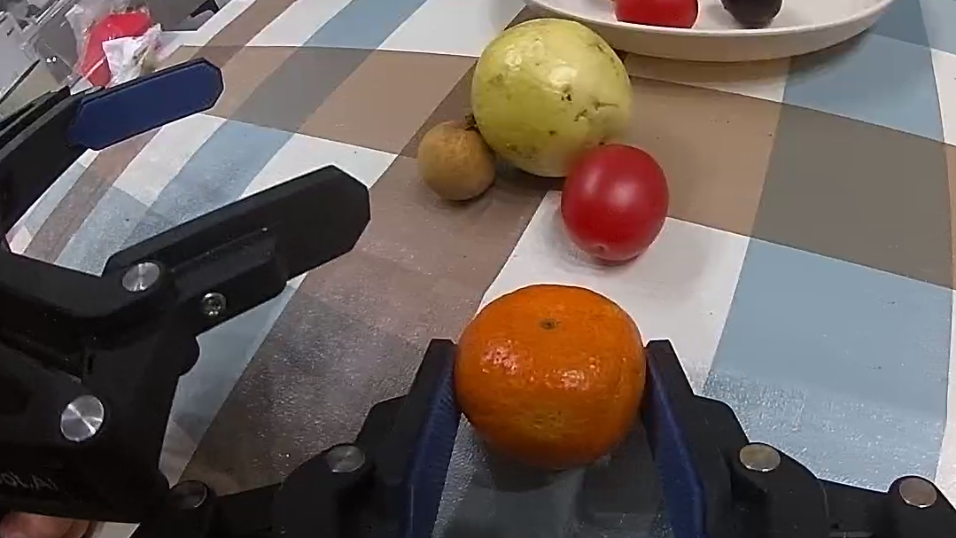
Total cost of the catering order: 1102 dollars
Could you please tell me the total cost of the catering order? The catering order cost 1102 dollars in total.
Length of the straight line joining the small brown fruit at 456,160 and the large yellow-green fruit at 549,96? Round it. 4 cm
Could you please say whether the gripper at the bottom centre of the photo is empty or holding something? It is holding something between its jaws.
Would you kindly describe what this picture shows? A black robotic gripper holds an orange citrus fruit above a checked tablecloth, with a red tomato, a yellow-green fruit, a small brown fruit and a white plate nearby.
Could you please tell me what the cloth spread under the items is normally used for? Covering and protecting a table
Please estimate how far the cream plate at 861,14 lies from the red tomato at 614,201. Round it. 14 cm
